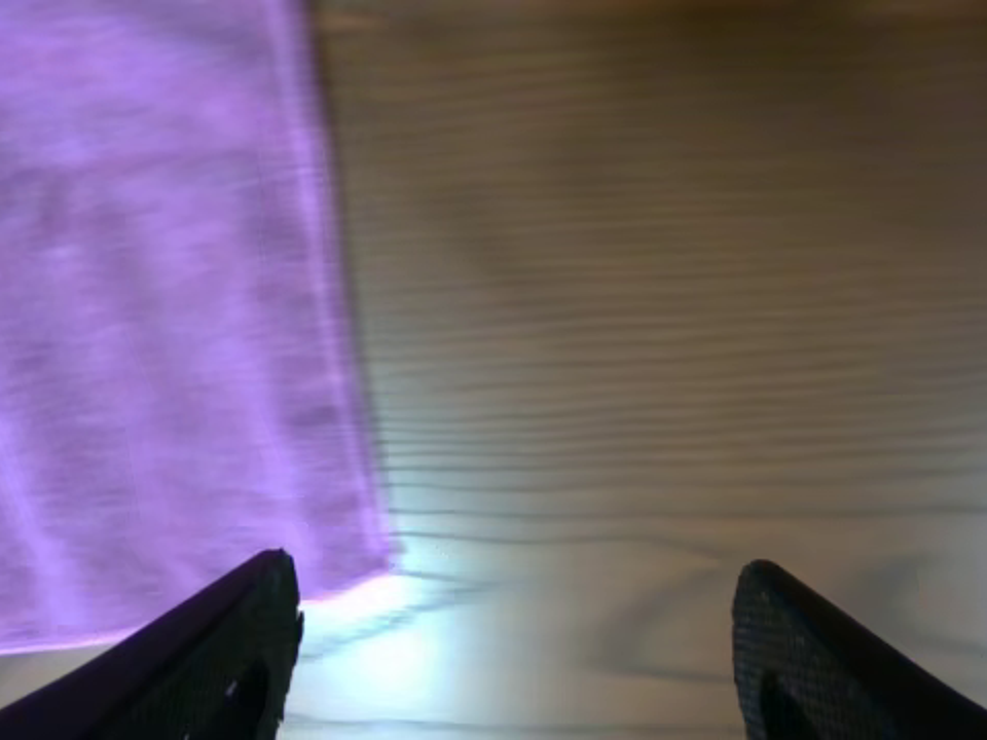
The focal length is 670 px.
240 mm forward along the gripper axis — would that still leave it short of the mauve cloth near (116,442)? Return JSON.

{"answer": false}

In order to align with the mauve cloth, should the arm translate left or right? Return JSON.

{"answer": "left"}

